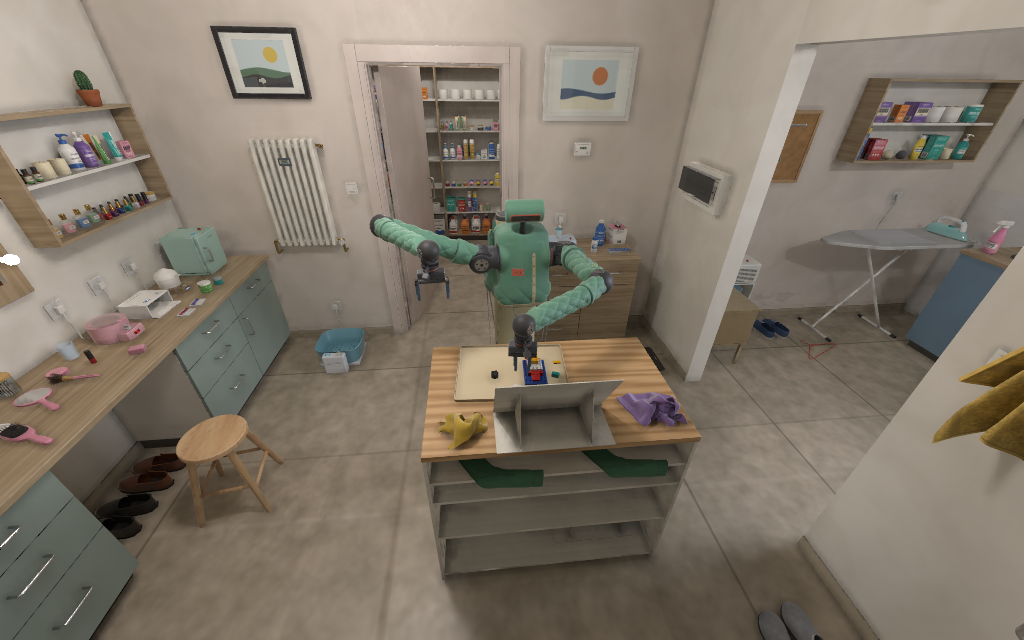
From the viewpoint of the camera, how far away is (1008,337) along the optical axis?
114.5 cm

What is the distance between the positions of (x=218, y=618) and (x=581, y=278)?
2158 mm

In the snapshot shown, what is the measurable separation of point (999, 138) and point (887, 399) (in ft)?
7.536

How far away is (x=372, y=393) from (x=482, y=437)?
1.674m

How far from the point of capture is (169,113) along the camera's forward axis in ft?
7.978

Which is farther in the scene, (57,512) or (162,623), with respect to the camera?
(162,623)

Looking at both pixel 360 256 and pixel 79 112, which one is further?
pixel 360 256

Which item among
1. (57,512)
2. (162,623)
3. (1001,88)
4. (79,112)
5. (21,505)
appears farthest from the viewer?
(1001,88)

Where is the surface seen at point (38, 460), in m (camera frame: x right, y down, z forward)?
(-1.682, 0.499, 1.390)

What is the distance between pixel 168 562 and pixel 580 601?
192.1 centimetres

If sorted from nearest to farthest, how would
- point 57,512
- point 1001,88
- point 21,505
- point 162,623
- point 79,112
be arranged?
point 21,505 → point 57,512 → point 162,623 → point 79,112 → point 1001,88

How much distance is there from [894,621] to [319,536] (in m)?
2.470

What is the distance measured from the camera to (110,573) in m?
1.620

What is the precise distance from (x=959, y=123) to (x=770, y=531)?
3.219m

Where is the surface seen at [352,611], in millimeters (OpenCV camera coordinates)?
(-685, 1252, 1681)

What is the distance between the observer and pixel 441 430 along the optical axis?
1405mm

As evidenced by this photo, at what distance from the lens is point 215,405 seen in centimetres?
231.1

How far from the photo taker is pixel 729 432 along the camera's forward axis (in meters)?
2.541

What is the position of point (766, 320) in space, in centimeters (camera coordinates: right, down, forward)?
(233.9, 0.5, 359.6)

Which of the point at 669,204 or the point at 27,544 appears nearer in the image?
the point at 27,544

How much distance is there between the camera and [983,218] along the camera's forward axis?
3262 millimetres

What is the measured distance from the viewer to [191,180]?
2.645 meters

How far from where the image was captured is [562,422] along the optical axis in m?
1.458
